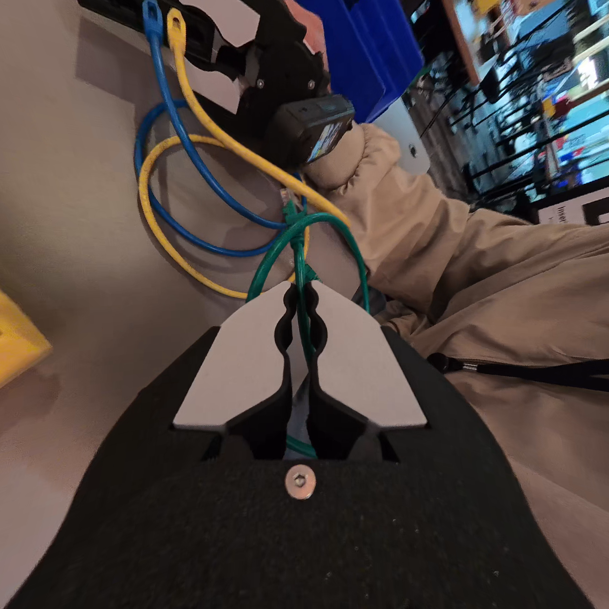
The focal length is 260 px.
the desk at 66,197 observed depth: 18 centimeters
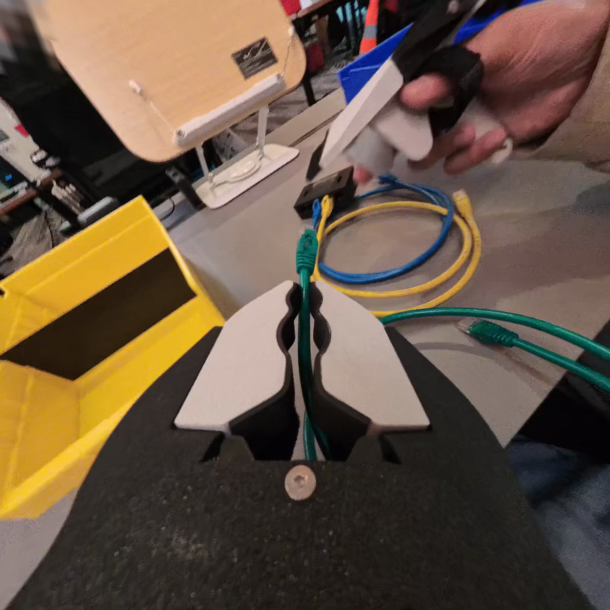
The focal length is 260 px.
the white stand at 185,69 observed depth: 40 centimeters
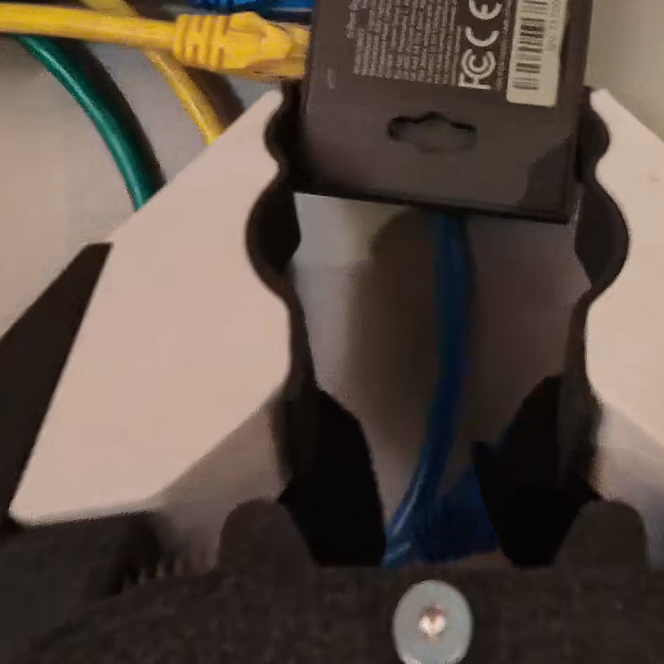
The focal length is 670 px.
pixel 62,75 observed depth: 15 centimeters
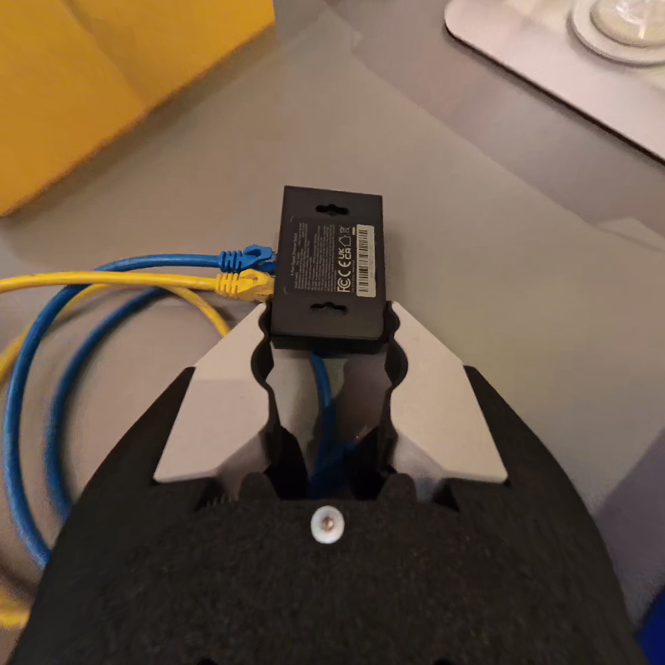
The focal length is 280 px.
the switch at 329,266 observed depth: 13 centimeters
